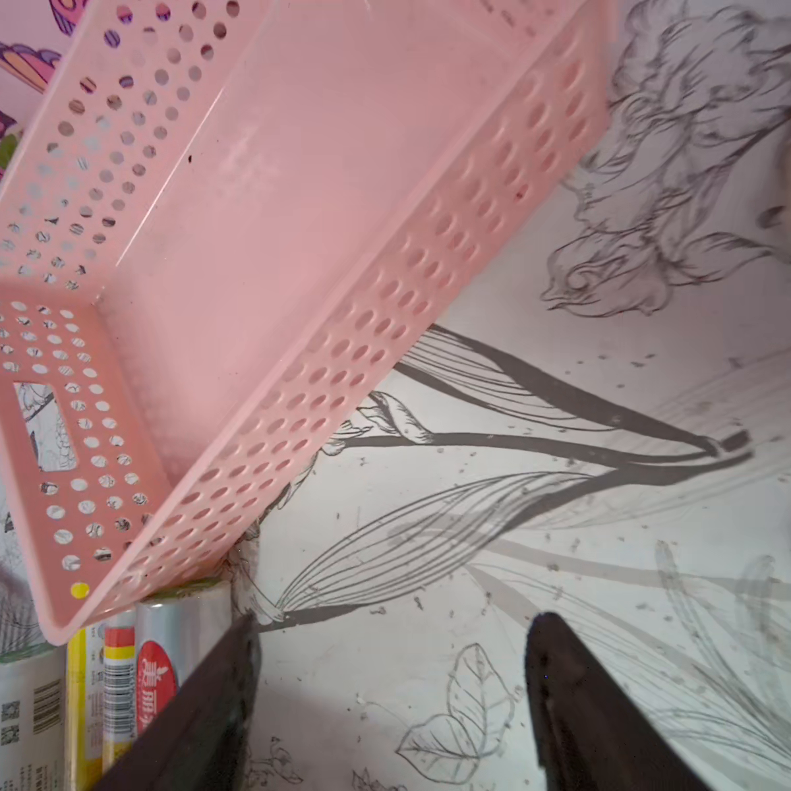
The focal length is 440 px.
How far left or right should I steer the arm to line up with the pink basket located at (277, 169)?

8 cm left.

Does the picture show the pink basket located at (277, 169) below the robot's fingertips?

No.

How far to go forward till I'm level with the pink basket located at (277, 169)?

About 25 cm.

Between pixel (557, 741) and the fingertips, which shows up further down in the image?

Pixel (557, 741).

